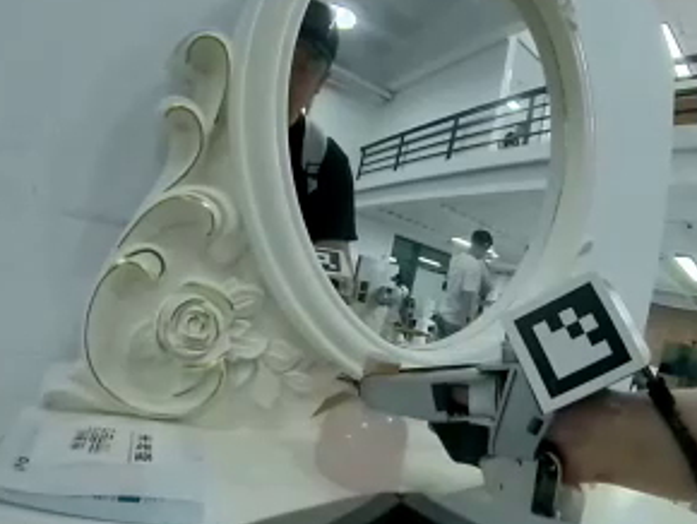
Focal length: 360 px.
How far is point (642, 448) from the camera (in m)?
0.19
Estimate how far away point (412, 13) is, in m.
0.36
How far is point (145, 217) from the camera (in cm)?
23.5
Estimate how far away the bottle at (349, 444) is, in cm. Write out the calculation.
True span: about 7.0 cm
Opposite edges: (319, 442), (405, 450)
Span in the image = sqrt((405 - 319)^2 + (450 - 442)^2) = 86 px
Depth = focal length * true span / span in the image = 360 * 7.0 / 86 = 29.3 cm
